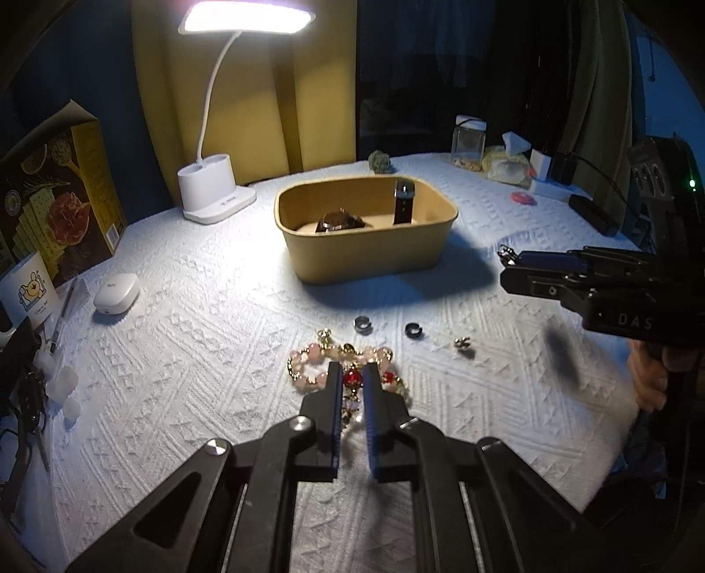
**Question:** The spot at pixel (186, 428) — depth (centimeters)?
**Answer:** 14.1 centimeters

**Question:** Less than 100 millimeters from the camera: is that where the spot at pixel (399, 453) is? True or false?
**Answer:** True

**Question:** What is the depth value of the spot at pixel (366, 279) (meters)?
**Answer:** 0.243 meters

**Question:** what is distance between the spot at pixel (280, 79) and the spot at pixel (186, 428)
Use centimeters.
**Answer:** 49.6 centimeters

